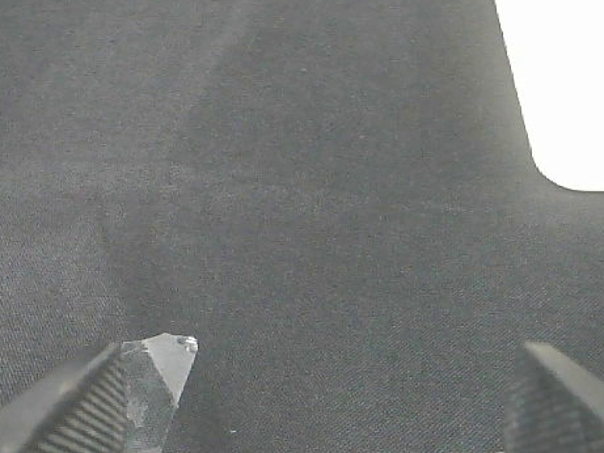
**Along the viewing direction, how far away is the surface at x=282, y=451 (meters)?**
0.354 m.

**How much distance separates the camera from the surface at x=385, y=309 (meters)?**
0.408 m.

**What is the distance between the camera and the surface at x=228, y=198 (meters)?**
0.476 m.

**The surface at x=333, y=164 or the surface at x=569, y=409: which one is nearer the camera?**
The surface at x=569, y=409.

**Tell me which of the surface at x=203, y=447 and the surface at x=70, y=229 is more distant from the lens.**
The surface at x=70, y=229.

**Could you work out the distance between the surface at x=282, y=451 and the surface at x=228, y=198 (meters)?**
0.191 m.

